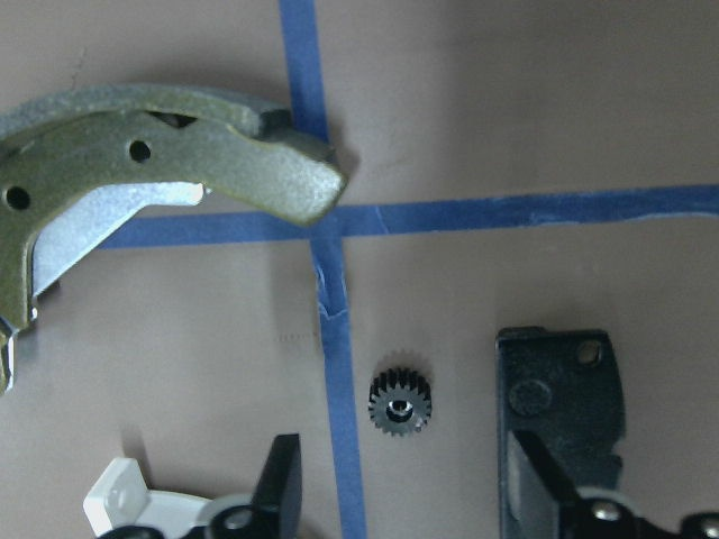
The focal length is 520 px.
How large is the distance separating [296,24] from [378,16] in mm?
23

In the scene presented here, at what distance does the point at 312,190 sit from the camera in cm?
14.1

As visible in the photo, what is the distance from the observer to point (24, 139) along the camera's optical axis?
142mm

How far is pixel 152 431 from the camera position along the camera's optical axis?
0.20m

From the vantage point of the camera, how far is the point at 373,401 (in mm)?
177

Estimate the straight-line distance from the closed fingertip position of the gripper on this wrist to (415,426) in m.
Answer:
0.02

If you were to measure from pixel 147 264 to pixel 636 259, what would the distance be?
158 millimetres

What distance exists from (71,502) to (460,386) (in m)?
0.17

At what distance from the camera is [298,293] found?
6.89 inches

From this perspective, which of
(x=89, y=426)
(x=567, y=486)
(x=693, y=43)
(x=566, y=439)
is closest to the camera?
(x=567, y=486)

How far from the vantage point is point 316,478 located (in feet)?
0.66

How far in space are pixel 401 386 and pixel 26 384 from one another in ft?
0.46

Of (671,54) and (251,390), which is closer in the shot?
(671,54)

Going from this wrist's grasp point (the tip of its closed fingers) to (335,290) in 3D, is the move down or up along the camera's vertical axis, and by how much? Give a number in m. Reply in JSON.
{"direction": "up", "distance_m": 0.051}

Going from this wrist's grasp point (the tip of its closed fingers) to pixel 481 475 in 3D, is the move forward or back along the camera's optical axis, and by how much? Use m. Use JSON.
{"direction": "forward", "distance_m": 0.034}

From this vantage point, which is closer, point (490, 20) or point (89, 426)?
point (490, 20)

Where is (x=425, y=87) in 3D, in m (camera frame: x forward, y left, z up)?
(0.150, -0.018, 0.053)

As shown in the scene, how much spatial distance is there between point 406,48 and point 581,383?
0.12 meters

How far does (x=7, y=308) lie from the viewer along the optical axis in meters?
0.16

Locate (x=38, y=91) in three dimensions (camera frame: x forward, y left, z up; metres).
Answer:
(0.159, 0.099, 0.055)

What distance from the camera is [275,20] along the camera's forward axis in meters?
0.15

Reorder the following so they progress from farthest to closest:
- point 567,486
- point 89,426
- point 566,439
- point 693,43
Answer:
1. point 89,426
2. point 566,439
3. point 693,43
4. point 567,486

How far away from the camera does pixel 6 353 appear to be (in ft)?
0.56

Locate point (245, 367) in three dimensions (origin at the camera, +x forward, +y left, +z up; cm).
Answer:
(18.6, 4.2, -3.4)

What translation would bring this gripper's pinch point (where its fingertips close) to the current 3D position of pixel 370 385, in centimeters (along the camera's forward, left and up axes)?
(2.5, 1.0, 1.7)

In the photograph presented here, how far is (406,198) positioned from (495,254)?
0.03 meters

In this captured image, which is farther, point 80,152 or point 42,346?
point 42,346
